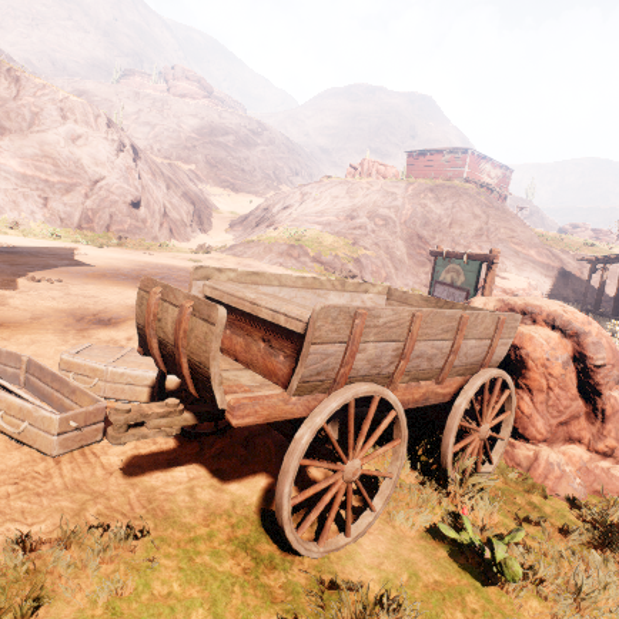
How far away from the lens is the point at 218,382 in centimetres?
264

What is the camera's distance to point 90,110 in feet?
104

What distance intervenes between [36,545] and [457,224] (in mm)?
32234

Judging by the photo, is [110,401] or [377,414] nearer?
[110,401]

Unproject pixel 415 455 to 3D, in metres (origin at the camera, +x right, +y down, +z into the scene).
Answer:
(1.03, 1.41, 4.64)

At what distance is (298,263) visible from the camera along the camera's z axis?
25803 millimetres

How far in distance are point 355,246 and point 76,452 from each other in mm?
26725

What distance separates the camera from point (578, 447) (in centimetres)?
496

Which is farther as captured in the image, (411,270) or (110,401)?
(411,270)

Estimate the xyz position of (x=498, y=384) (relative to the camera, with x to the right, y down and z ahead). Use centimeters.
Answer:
(172, 67, 433)

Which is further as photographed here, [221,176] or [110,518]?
[221,176]

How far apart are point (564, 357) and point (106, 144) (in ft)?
110

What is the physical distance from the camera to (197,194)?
4466 cm

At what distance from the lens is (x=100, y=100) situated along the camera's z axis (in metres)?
60.9

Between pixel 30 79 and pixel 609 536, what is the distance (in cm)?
4046

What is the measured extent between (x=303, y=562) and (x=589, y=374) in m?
3.43

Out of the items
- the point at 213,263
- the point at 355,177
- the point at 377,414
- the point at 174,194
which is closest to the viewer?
the point at 377,414

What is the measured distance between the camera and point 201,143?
61423 millimetres

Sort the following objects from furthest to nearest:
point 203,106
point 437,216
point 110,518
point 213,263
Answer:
1. point 203,106
2. point 437,216
3. point 213,263
4. point 110,518

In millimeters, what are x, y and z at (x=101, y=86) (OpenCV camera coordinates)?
(-30027, -32392, 62441)

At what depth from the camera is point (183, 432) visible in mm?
4243

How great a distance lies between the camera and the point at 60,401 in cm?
429

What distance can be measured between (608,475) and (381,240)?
2604 centimetres
